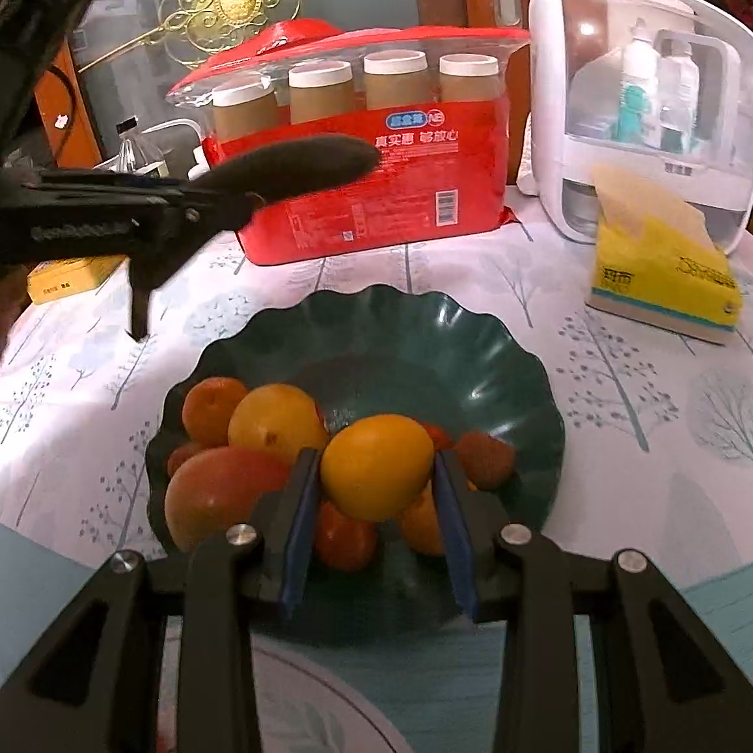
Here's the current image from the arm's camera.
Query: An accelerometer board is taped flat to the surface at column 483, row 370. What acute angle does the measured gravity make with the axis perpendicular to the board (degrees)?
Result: 28
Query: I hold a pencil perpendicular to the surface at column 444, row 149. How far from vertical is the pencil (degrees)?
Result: 82
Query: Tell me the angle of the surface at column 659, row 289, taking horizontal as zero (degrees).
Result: 85
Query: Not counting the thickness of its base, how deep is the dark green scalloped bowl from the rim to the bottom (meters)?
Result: 0.02
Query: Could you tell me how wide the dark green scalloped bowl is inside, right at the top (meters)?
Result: 0.22
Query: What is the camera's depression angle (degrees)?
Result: 47
